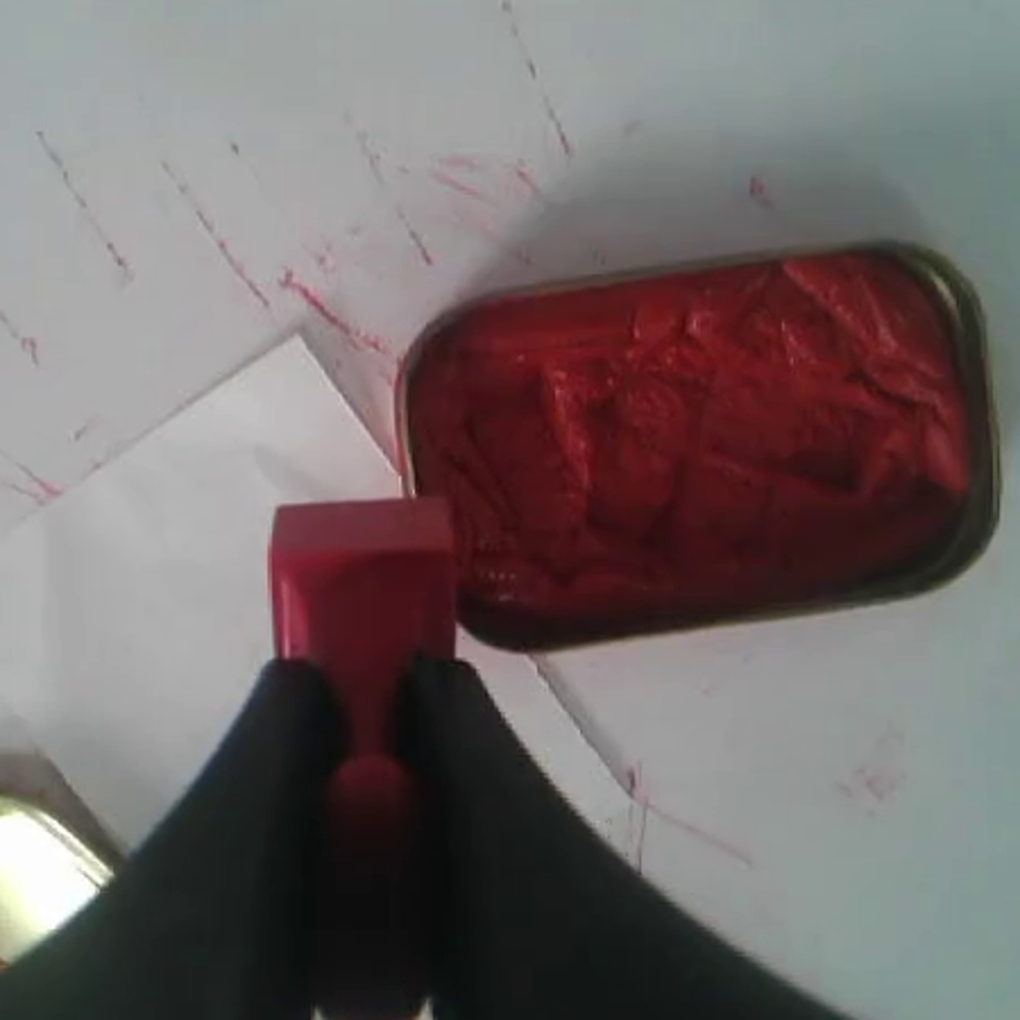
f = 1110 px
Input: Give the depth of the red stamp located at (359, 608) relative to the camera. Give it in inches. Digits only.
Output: 4.4
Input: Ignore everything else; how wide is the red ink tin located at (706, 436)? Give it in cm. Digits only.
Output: 8.2
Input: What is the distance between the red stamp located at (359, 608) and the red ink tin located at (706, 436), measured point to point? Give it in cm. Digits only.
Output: 17.3
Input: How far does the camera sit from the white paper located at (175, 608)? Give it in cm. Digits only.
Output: 26.6
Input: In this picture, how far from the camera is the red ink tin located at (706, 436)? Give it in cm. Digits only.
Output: 26.3
